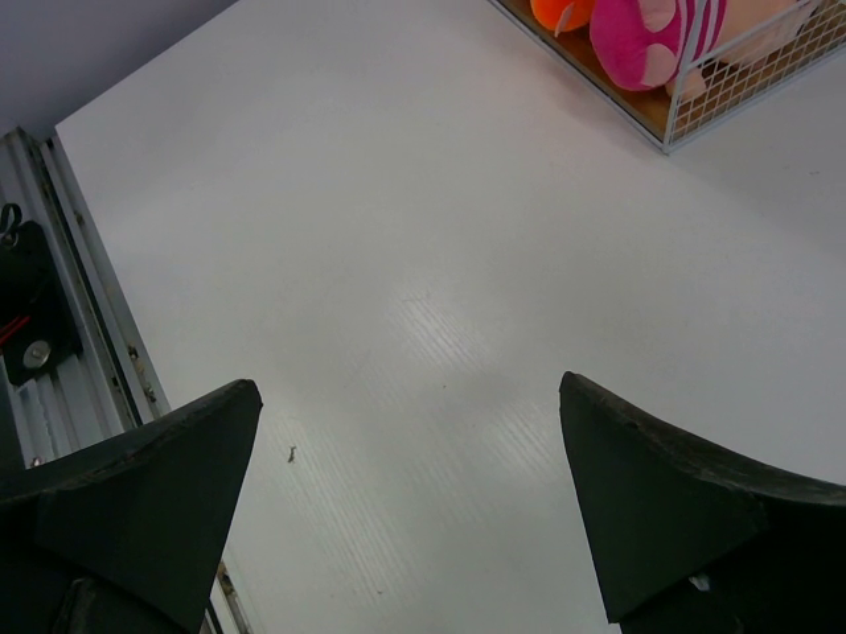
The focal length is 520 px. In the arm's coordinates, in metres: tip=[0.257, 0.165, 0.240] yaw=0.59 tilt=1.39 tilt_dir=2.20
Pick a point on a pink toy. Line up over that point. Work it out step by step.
Pink toy: pixel (639, 36)
Going straight down, the gripper lands at: (494, 512)
Error right in the picture ≈ 0.133 m
Error up in the picture ≈ 0.291 m
Picture right, in the arm's axes = (cos(yaw), sin(yaw)) = (cos(0.59), sin(0.59)) = (0.831, 0.556)
Picture up, in the arm's axes = (-sin(yaw), cos(yaw)) = (-0.556, 0.831)
Move = error right × picture right + error up × picture up = 0.133 × (0.831, 0.556) + 0.291 × (-0.556, 0.831) = (-0.051, 0.316) m
Target = tip + move = (0.257, 0.165) + (-0.051, 0.316) = (0.206, 0.481) m
Length of the move = √((-0.051)² + 0.316²) = 0.320 m
Lined up before the move (within 0.02 m)? 0.320 ≥ 0.02, so no
